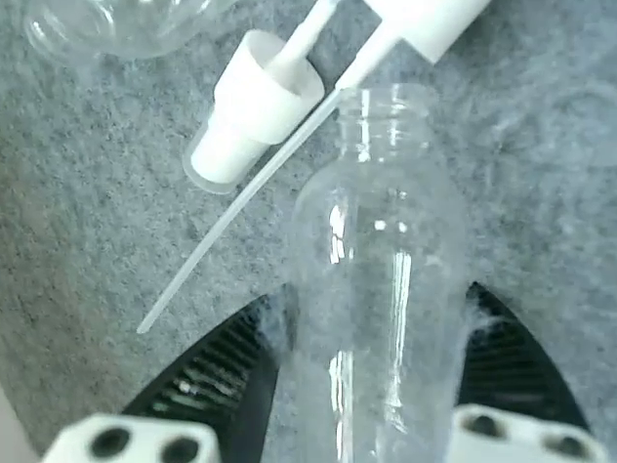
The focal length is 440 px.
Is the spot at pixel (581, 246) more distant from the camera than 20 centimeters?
no
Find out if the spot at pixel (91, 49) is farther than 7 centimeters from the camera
yes
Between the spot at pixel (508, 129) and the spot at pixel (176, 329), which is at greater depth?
spot at pixel (176, 329)
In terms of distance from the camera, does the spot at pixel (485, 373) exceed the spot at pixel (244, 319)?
no
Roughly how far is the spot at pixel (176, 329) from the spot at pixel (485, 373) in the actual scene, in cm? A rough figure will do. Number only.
11
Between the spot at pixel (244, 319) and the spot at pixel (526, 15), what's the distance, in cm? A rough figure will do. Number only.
9
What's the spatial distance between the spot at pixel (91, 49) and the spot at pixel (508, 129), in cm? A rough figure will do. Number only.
12
